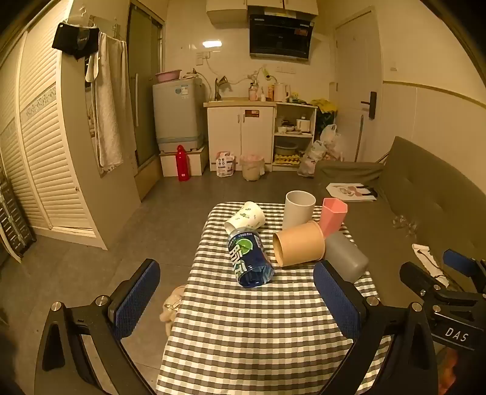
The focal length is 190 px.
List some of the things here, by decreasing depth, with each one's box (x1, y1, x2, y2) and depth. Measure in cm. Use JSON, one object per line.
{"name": "red bottle", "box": [176, 145, 190, 181], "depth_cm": 182.4}
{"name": "trash bin", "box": [240, 155, 265, 181], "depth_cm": 180.3}
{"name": "washing machine", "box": [153, 77, 207, 153], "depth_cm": 169.9}
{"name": "white towel", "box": [86, 33, 137, 174], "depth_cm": 73.8}
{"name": "white paper cup", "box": [224, 201, 265, 234], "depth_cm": 43.5}
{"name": "white paper cup", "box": [282, 191, 316, 229], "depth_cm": 38.9}
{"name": "pink plastic cup", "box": [319, 198, 347, 238], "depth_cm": 37.7}
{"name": "brown paper cup", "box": [273, 221, 325, 267], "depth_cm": 33.5}
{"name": "gray cup", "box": [324, 231, 368, 283], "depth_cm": 30.5}
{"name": "blue plastic bottle", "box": [228, 228, 274, 288], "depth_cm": 29.7}

